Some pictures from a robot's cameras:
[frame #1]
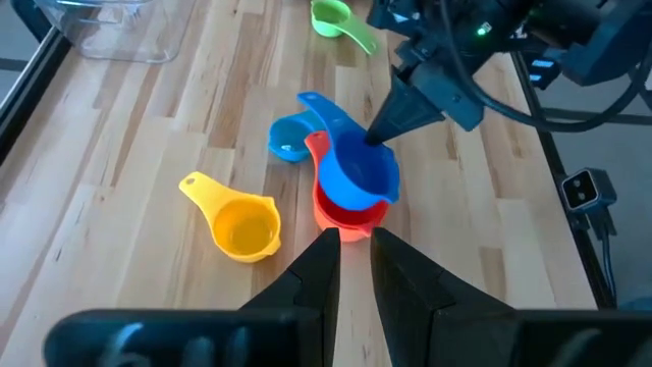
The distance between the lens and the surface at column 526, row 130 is 51.1 centimeters.
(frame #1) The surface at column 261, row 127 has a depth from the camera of 46.5 centimeters.
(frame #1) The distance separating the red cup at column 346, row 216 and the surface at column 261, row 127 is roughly 19.6 centimeters.
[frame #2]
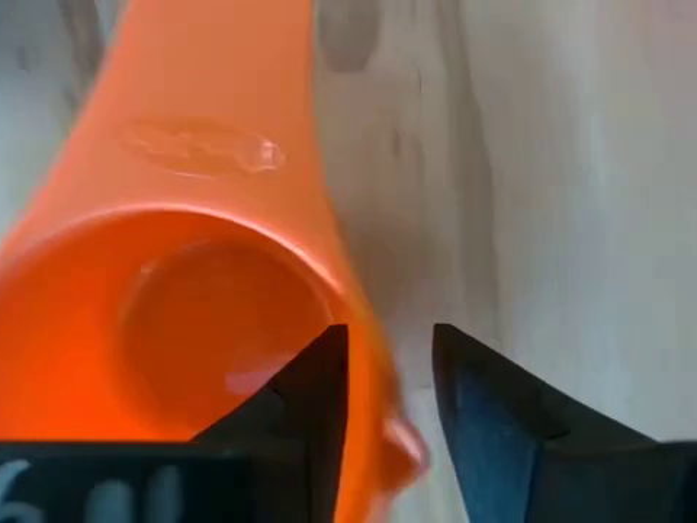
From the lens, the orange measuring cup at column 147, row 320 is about 13.0 centimeters away.
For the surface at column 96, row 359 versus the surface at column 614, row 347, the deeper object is the surface at column 614, row 347.
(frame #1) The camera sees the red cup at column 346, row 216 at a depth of 35.5 centimeters.
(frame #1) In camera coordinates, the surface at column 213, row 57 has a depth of 52.0 centimeters.
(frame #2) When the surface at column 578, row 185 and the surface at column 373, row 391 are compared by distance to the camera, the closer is the surface at column 373, row 391.
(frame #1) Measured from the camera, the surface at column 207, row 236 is 38.4 centimeters away.
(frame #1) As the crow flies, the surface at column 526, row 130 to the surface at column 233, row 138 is 44.2 centimeters.
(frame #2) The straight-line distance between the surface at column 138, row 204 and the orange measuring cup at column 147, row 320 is 6.1 centimeters.
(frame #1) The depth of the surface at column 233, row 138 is 45.2 centimeters.
